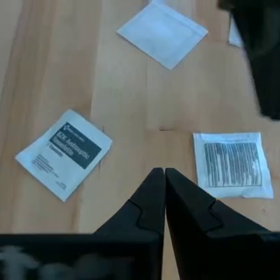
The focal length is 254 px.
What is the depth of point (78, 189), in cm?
18.3
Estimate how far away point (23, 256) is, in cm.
3.5
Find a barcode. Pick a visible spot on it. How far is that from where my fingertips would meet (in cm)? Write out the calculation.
Where the fingertips would meet: at (170, 182), depth ≈ 10.9 cm
Barcode: at (232, 162), depth ≈ 19.4 cm
Forward = object depth - fingertip depth = 19.4 - 10.9 = 8.5 cm
Right of the fingertips ≈ 5.6 cm
Down from the fingertips ≈ 0.0 cm
Distance = √(forward² + right² + down²) = √(8.5² + 5.6² + 0.0²) = 10.2 cm
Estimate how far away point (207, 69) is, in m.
0.225
